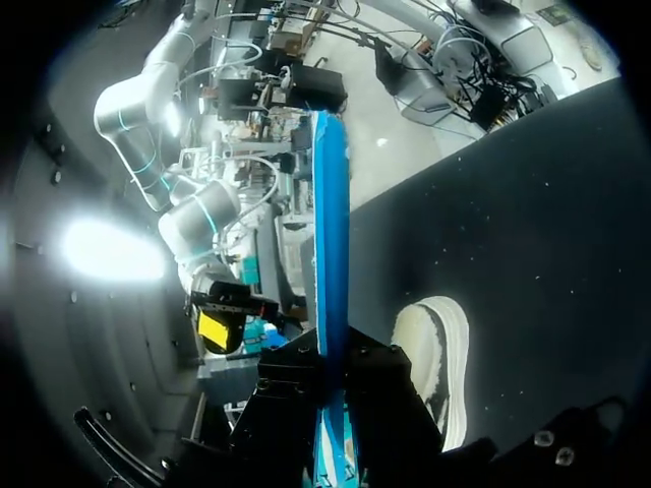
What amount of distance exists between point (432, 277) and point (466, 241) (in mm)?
68

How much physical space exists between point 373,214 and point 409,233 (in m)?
0.099

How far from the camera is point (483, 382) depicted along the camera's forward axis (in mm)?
152

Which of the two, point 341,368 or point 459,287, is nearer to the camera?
point 341,368

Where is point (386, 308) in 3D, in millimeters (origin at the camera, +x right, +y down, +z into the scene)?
(100, 111, 341)

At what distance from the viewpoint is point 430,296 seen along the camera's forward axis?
248 millimetres

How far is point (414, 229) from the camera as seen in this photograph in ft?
0.905

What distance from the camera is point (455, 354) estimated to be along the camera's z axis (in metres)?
0.178

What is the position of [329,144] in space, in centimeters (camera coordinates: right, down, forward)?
(0.1, -3.4, 7.0)

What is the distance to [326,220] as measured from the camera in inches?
2.89

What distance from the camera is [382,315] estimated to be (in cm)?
35.1

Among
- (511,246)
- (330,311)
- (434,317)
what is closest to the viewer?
(330,311)

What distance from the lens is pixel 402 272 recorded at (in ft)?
0.993

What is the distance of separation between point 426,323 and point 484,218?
128 millimetres

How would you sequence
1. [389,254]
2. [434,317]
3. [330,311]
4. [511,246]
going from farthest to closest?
[389,254]
[434,317]
[511,246]
[330,311]

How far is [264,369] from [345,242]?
0.058 m

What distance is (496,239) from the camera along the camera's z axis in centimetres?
16.0

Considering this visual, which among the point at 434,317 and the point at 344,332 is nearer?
the point at 344,332

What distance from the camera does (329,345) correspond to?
7.8 centimetres

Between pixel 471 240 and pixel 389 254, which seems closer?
pixel 471 240

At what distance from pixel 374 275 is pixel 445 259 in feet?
0.530

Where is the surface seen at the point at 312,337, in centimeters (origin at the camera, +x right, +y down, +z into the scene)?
(-0.6, 4.5, 9.6)

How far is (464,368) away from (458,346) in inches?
1.40
